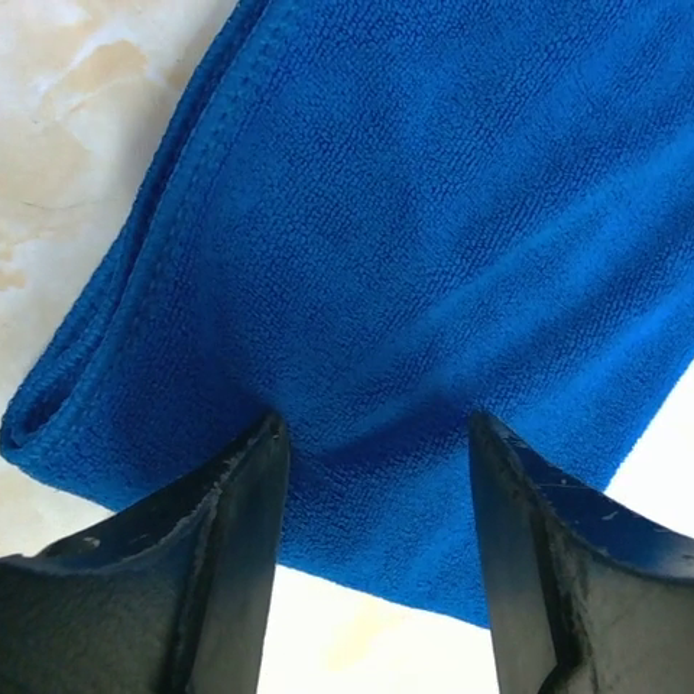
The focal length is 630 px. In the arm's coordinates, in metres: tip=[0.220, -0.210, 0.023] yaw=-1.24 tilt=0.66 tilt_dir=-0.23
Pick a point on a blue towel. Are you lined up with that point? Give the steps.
Blue towel: pixel (474, 191)
Going straight down, the gripper lands at: (370, 421)
Error right in the image: about 0.024 m
Error up in the image: about 0.054 m
Image right, in the arm's axes = (cos(yaw), sin(yaw)) = (cos(-1.24), sin(-1.24)) = (0.325, -0.946)
Image up, in the arm's axes = (-sin(yaw), cos(yaw)) = (0.946, 0.325)
Move = error right * image right + error up * image up = 0.024 * (0.325, -0.946) + 0.054 * (0.946, 0.325) = (0.059, -0.005) m
New position = tip + move = (0.220, -0.210) + (0.059, -0.005) = (0.279, -0.215) m
Distance to move = sqrt(0.059^2 + (-0.005)^2) = 0.059 m
Lined up (within 0.02 m)? 0.059 >= 0.02, so no
